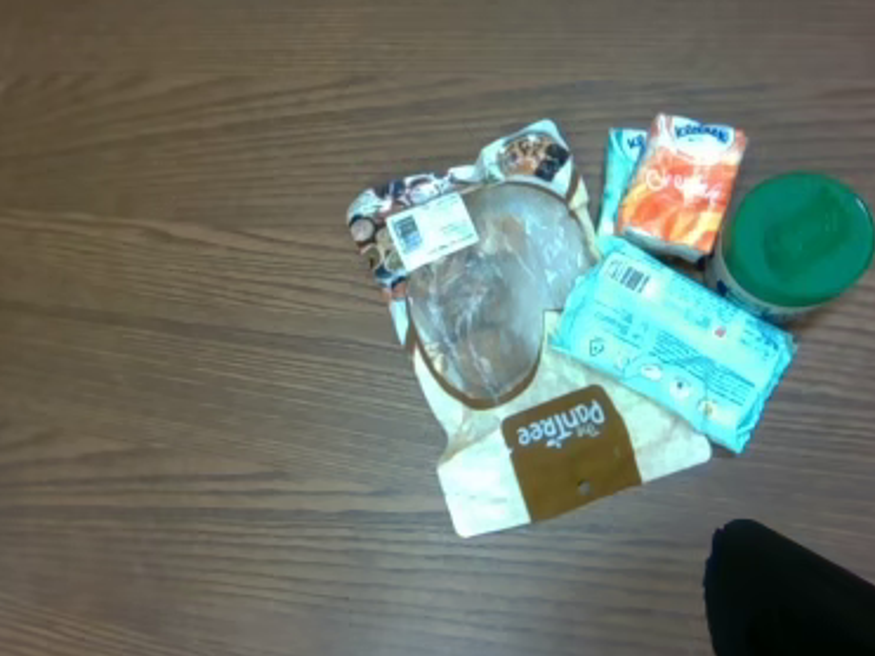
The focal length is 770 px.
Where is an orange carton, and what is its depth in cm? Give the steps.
Position in the image: (675, 199)
Opposite edges: (658, 253), (701, 123)
Size in pixels = sqrt((701 - 658)^2 + (253 - 123)^2) = 137 px
Physical size ≈ 7.7 cm
Distance from the camera = focal length * physical size / size in pixels = 770 * 7.7 / 137 = 43.3 cm
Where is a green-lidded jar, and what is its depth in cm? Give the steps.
Position in the image: (798, 246)
Opposite edges: (753, 311), (839, 181)
Size in pixels = sqrt((839 - 753)^2 + (311 - 181)^2) = 156 px
Physical size ≈ 7.6 cm
Distance from the camera = focal length * physical size / size in pixels = 770 * 7.6 / 156 = 37.5 cm
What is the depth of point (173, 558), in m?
0.516
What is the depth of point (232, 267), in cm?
55.3
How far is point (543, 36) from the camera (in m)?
0.529
